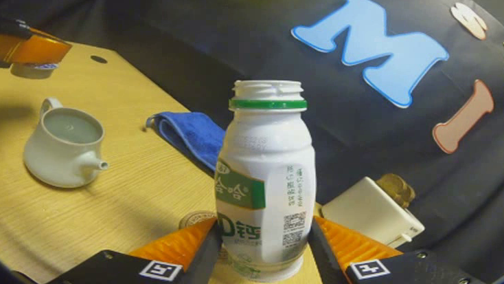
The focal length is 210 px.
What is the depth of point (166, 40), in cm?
49.3
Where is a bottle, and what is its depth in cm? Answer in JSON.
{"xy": [266, 177], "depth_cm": 9.8}
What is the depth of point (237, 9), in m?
0.415
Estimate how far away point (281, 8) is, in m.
0.391
